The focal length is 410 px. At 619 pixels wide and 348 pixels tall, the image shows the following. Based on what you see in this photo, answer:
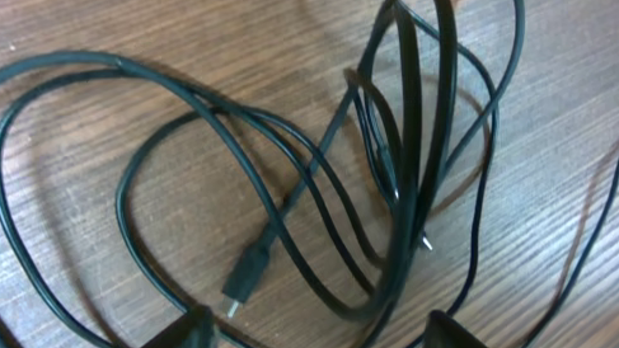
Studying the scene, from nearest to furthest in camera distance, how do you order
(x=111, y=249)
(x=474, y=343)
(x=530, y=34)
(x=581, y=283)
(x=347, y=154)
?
(x=474, y=343)
(x=111, y=249)
(x=347, y=154)
(x=530, y=34)
(x=581, y=283)

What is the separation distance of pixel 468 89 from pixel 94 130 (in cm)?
17.6

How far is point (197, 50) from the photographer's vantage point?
172 mm

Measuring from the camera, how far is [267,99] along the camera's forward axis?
18.2cm

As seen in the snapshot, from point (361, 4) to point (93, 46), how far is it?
0.12 m

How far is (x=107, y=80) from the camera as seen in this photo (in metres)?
0.16

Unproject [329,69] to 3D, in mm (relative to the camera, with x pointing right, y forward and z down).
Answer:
(9, 190, -48)

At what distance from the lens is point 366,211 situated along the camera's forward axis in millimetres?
199

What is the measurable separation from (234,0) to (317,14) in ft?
0.12

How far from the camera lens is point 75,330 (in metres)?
0.16

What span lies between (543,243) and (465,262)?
0.184 feet

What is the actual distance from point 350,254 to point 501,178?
9.8 cm

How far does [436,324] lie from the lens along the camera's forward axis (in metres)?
0.08

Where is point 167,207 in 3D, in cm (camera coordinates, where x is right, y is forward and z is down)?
(-5.8, 17.1, 1.4)

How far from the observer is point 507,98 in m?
0.22

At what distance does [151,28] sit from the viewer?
0.546 ft

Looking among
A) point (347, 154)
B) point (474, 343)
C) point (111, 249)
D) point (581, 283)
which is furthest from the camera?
point (581, 283)

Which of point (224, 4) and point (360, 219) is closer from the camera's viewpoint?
point (224, 4)

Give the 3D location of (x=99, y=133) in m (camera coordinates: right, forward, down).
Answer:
(-0.081, 0.162, -0.015)

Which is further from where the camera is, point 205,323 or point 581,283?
point 581,283

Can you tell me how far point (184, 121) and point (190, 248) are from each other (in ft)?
0.17

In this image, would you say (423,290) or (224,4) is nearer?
(224,4)

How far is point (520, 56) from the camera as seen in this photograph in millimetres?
224
